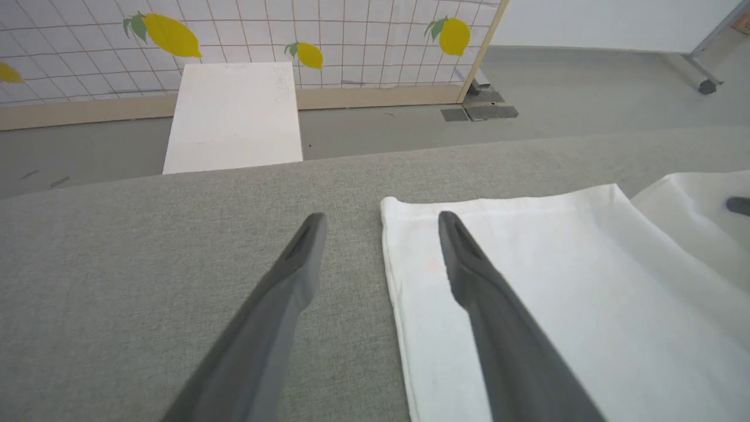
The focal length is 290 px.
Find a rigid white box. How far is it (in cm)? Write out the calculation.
Position in the image: (235, 117)
Opposite edges: (173, 119), (297, 109)
Size in the image = √((297 − 173)² + (119 − 109)²) = 124 px
True size ≈ 21.9 cm
Distance from the camera = focal length × true size / size in the image = 290 × 21.9 / 124 = 51.2 cm
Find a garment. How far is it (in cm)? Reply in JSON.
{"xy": [556, 293], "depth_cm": 18.9}
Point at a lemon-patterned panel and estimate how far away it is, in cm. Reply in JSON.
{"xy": [352, 35], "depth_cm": 60.7}
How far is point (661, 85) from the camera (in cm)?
105.5
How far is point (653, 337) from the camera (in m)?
0.180
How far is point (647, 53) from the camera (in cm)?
116.3
